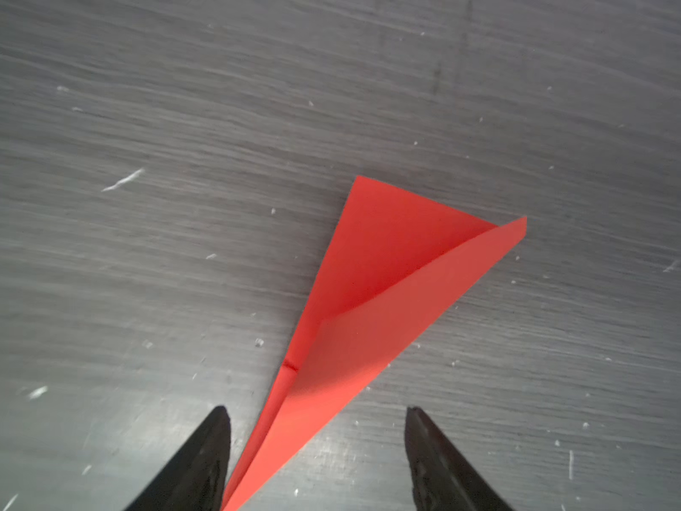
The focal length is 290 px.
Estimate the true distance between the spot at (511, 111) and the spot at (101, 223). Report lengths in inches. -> My estimate is 9.7 inches.
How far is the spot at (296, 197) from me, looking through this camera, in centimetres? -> About 16.3 centimetres.
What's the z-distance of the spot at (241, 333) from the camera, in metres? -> 0.157 metres or so.
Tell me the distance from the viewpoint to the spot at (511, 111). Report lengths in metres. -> Around 0.185 metres.
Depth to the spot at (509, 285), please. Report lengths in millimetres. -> 183 millimetres from the camera.
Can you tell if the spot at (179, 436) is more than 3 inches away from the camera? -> Yes.
